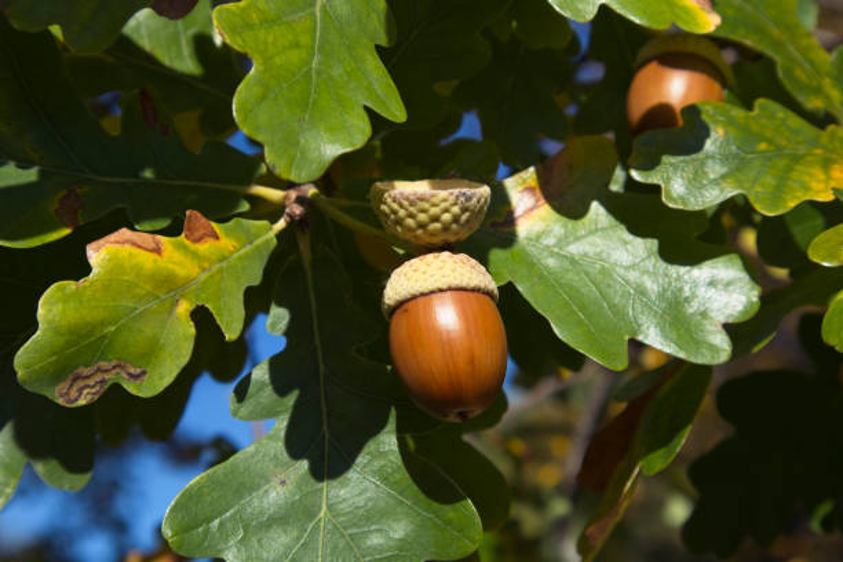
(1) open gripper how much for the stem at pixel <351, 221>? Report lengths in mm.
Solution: Maybe 2 millimetres.
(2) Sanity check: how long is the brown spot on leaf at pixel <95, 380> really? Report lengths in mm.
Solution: Maybe 14 millimetres.
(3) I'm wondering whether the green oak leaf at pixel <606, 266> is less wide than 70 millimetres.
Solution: yes
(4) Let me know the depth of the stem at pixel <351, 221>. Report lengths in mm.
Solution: 224 millimetres or so.
